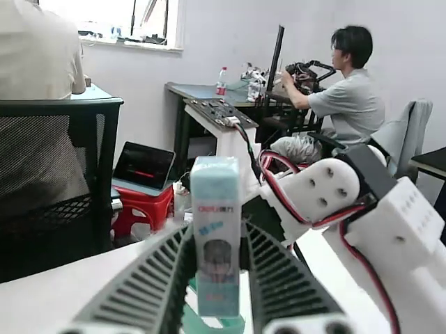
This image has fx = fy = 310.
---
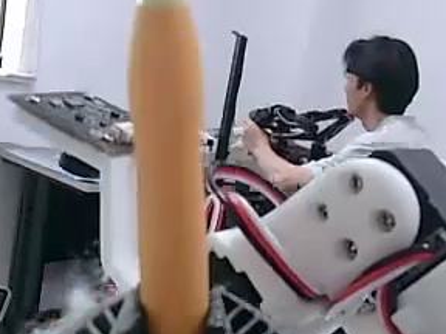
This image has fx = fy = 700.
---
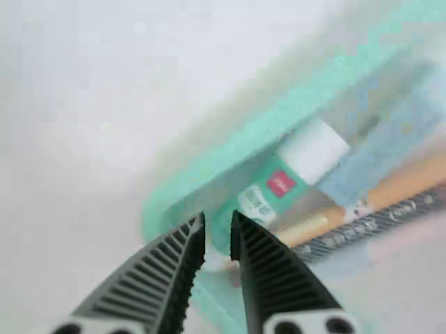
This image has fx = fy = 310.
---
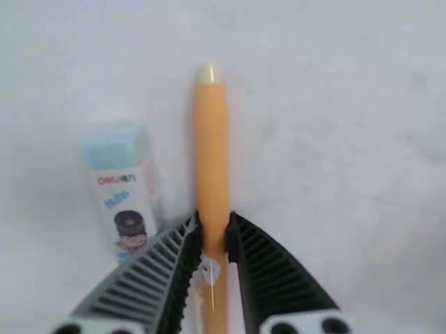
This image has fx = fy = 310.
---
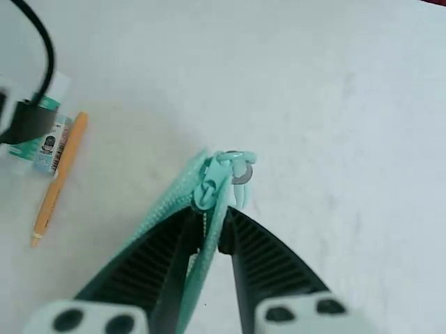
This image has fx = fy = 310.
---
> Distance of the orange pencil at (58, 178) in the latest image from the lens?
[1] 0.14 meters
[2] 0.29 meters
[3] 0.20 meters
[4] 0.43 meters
2
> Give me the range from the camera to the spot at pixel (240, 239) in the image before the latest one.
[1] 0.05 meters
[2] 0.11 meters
2
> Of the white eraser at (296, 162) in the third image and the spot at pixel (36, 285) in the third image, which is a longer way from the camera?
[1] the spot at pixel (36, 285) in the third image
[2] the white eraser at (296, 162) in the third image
1
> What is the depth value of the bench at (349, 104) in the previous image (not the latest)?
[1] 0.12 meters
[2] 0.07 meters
1
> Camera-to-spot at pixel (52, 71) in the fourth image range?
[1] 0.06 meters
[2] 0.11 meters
2
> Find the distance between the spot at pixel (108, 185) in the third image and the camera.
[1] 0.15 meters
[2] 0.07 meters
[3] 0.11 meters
1
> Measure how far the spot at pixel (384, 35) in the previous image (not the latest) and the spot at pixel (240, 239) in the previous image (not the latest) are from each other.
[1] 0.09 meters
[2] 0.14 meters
1
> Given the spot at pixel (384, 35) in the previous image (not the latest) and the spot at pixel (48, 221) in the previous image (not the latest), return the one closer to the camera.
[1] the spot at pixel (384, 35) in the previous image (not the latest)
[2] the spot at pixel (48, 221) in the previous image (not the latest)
1
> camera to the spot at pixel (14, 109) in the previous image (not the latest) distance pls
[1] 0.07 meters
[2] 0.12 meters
2
